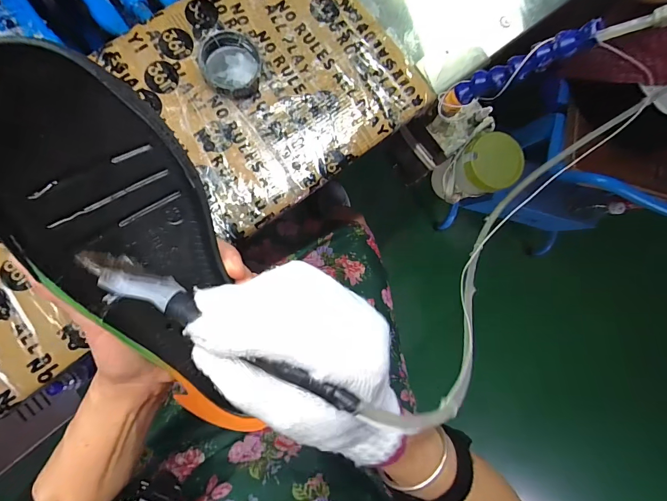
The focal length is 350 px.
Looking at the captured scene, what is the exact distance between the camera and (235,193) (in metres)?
0.365

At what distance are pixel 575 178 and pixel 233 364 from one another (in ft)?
2.529

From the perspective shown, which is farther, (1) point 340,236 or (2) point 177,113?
(1) point 340,236

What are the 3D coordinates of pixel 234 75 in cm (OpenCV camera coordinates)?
(-10.6, -18.7, 36.6)

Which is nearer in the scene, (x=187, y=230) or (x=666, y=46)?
(x=187, y=230)

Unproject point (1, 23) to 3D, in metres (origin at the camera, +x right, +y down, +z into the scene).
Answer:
(-0.354, -0.242, 0.358)

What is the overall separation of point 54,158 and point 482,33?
477mm

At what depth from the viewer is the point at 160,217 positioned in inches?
8.00

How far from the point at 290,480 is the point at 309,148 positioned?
32.5cm

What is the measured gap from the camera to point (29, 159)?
0.160 metres

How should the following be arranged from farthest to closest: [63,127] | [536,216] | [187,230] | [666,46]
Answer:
[536,216] → [666,46] → [187,230] → [63,127]

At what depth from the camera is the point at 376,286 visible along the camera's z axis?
55.3cm

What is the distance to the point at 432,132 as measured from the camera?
47.0 cm

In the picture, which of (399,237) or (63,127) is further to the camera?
(399,237)

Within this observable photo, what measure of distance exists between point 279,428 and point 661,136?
910mm

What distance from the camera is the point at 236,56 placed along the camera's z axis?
1.204 feet

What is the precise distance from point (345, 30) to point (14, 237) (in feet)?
1.220

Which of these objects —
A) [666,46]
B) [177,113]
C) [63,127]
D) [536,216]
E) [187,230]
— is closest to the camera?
[63,127]

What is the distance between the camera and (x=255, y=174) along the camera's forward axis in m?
0.367

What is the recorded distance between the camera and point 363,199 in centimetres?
118.3

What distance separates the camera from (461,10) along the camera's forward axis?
0.442m

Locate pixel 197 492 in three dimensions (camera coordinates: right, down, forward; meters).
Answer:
(-0.128, 0.227, 0.336)

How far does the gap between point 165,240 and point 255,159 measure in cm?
18.3
